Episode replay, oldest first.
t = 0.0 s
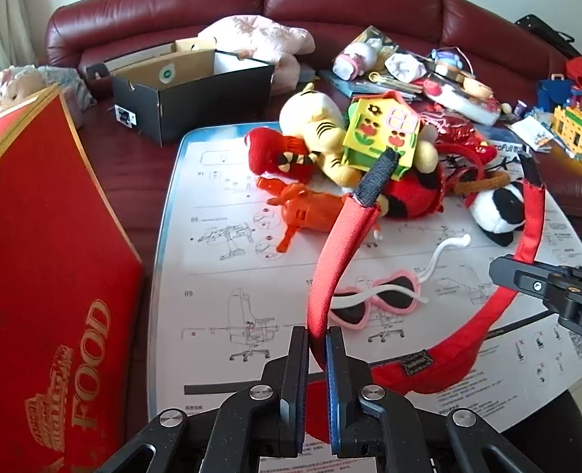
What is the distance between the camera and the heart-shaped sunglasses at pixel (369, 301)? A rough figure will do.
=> roughly 304 millimeters
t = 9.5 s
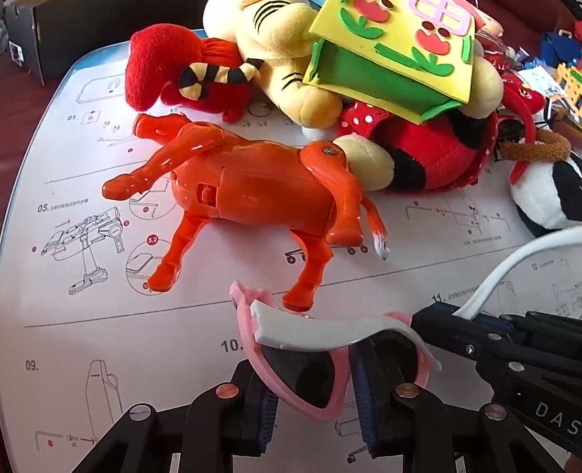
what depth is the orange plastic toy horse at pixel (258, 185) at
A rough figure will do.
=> roughly 136 millimeters
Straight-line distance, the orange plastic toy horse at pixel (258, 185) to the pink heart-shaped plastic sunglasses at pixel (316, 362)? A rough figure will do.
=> roughly 83 millimeters
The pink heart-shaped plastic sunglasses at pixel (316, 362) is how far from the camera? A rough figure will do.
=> roughly 94 millimeters
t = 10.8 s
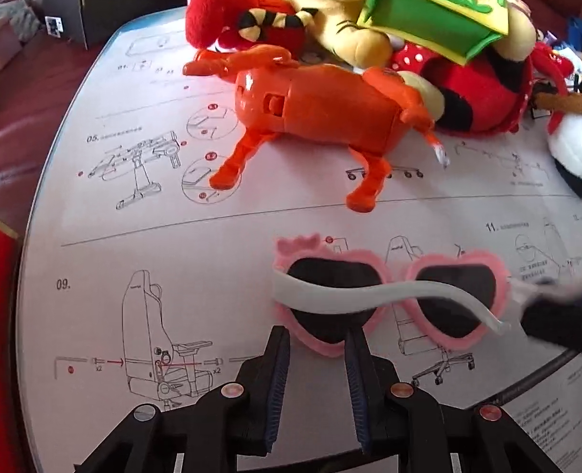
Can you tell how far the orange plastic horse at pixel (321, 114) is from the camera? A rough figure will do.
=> roughly 139 millimeters
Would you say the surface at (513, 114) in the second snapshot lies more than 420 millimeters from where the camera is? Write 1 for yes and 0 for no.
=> 0
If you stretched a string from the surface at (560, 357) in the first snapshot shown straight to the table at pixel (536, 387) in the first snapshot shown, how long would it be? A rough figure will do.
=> roughly 74 millimeters
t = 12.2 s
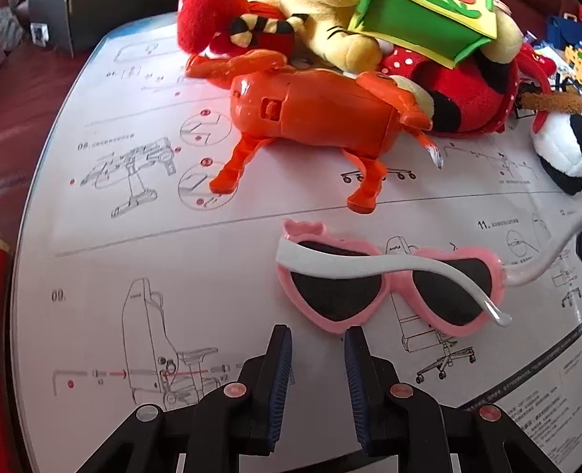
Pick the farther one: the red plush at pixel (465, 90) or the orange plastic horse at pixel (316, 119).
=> the red plush
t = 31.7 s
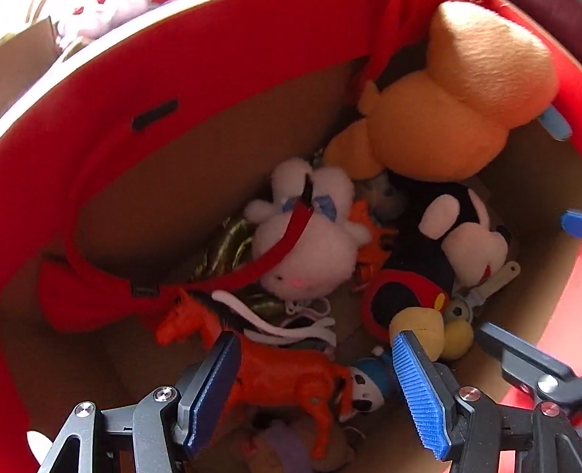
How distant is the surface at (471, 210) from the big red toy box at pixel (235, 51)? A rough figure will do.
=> roughly 214 millimeters
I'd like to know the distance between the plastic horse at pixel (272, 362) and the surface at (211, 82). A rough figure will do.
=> roughly 187 millimeters
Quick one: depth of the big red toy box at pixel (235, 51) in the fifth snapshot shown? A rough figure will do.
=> roughly 129 millimeters
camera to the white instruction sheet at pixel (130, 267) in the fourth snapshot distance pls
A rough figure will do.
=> roughly 134 millimeters
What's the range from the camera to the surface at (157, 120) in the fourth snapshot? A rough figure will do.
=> roughly 183 millimeters
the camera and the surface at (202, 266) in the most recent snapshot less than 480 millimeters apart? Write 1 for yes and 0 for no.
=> 1
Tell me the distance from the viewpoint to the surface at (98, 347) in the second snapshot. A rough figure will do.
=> roughly 129 millimeters
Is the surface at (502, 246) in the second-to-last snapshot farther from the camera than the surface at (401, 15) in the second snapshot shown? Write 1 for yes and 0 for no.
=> 1
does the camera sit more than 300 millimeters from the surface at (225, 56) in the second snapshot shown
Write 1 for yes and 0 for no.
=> 0
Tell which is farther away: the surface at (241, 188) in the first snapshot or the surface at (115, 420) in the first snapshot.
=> the surface at (241, 188) in the first snapshot
